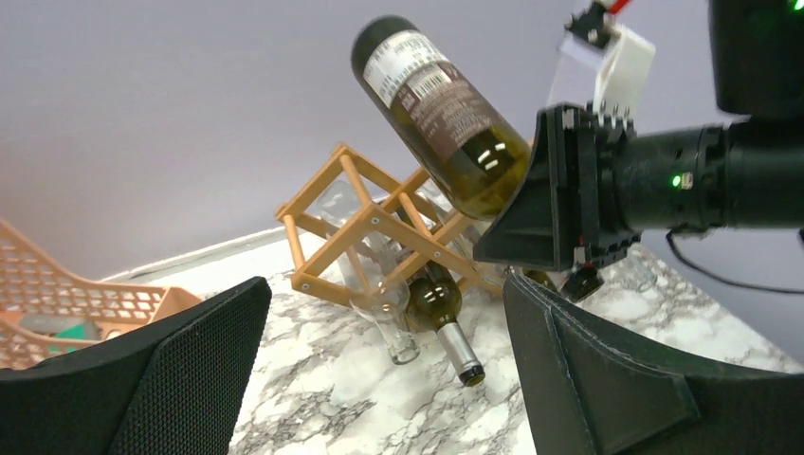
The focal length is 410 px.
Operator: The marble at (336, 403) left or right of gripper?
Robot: left
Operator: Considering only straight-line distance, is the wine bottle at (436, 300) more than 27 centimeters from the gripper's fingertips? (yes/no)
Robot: Yes
